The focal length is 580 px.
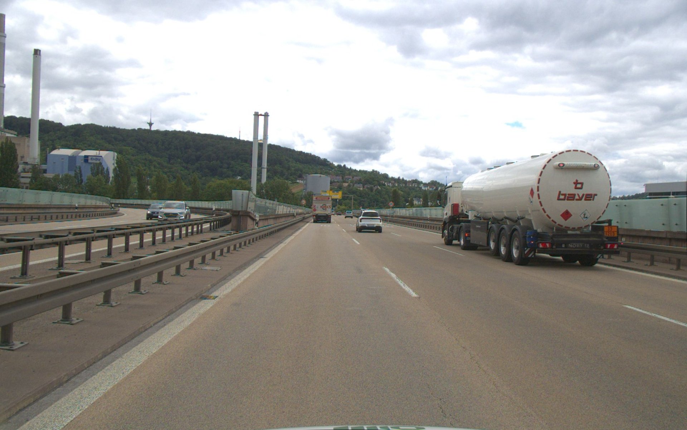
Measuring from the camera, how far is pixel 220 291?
11.1 m

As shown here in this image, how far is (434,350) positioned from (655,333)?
3285 millimetres

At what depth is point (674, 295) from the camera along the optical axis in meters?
11.5

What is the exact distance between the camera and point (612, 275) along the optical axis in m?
15.2

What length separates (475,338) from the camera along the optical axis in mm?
7163

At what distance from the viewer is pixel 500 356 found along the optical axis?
250 inches

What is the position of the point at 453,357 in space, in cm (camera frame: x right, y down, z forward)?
(113, 149, 620)

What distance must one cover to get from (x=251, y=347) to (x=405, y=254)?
15451 millimetres

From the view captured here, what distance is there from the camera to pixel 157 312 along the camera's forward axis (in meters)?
8.29

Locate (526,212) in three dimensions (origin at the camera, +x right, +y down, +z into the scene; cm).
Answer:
(560, 2, 1821)

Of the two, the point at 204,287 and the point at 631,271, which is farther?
the point at 631,271

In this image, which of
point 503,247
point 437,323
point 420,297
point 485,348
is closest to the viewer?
point 485,348

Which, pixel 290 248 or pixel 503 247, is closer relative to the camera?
pixel 503 247

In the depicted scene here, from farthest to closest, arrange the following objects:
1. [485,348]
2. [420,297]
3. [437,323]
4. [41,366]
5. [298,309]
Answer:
[420,297], [298,309], [437,323], [485,348], [41,366]

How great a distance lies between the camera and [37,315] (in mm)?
5612

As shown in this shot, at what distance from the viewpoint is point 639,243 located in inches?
710

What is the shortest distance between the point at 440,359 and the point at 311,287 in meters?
5.99

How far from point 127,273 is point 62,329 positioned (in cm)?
155

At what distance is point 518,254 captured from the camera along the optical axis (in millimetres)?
18279

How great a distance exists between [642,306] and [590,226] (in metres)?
6.74

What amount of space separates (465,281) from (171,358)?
8.40 m

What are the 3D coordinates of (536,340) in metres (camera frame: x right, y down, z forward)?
(2.29, 1.51, 7.09)

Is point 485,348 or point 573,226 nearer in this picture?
point 485,348
